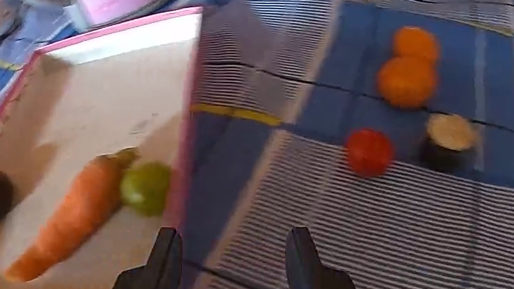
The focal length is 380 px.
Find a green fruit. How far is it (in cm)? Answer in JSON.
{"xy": [146, 183], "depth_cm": 20.5}
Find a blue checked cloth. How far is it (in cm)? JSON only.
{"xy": [508, 261], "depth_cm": 16.0}
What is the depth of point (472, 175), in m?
0.202
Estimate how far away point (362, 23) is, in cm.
30.5
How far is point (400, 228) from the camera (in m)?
0.191
